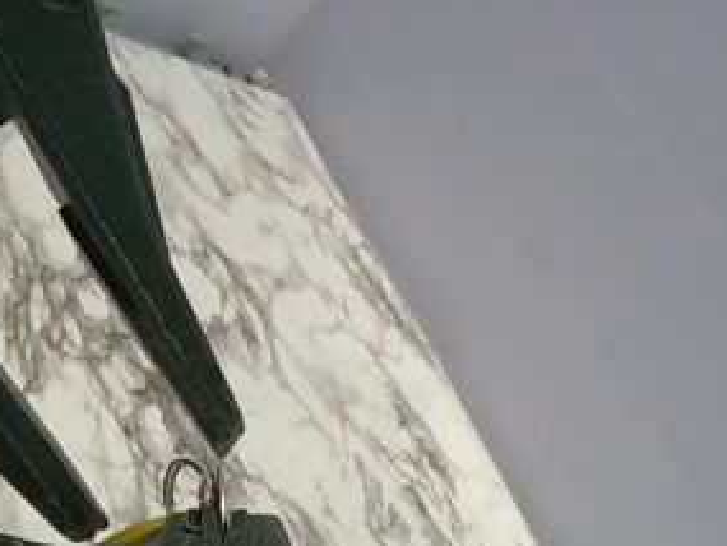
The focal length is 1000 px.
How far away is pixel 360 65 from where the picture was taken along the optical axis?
0.951 meters

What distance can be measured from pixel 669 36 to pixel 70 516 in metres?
0.699

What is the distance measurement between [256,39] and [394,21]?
143mm

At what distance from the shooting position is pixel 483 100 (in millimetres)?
865

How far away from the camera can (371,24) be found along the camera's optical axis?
3.108 ft

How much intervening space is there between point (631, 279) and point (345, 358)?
21.9 cm

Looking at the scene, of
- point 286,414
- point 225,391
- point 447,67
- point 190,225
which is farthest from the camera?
point 447,67

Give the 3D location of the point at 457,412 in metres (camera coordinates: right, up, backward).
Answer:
(0.076, -0.113, -0.814)

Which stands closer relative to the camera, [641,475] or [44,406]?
[44,406]

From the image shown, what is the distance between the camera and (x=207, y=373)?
16.3cm

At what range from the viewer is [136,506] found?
19.71 inches

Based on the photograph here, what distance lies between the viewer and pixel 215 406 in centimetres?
16.5

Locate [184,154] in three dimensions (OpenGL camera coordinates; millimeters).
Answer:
(-137, 90, -774)

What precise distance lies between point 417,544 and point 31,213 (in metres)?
0.326

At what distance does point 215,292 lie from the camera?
0.680m

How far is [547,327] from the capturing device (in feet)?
2.628

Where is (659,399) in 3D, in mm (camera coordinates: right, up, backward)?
(214, -93, -740)

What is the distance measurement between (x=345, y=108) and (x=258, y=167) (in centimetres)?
14.3

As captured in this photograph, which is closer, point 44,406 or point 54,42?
point 54,42

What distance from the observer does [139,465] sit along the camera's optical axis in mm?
522

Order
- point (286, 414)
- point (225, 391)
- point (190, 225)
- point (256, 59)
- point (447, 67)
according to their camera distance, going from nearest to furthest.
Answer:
point (225, 391) → point (286, 414) → point (190, 225) → point (447, 67) → point (256, 59)

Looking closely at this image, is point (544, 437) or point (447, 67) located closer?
point (544, 437)

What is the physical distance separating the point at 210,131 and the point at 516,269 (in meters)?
0.272
